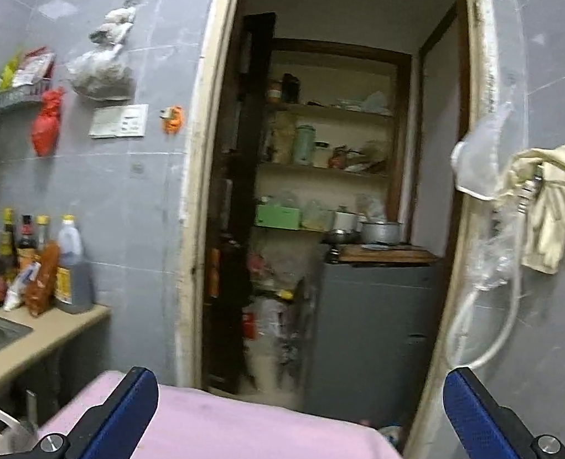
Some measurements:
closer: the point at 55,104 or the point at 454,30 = point at 55,104
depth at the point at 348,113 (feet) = 6.5
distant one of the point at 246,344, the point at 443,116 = point at 246,344
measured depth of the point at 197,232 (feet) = 2.7
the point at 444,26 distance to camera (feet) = 4.3
